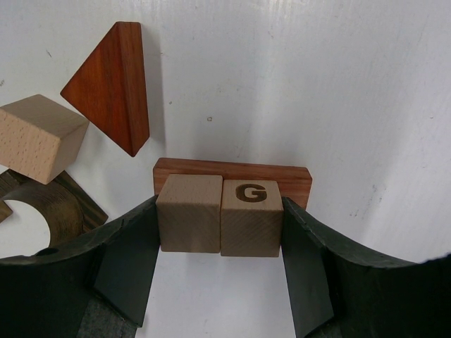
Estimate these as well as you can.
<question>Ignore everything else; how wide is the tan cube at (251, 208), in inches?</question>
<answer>1.1 in</answer>
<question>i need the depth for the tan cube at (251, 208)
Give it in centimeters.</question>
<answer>12.8 cm</answer>
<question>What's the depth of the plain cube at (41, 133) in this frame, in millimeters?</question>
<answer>128 mm</answer>
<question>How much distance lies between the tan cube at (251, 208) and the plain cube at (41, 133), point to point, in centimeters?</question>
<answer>10.4 cm</answer>
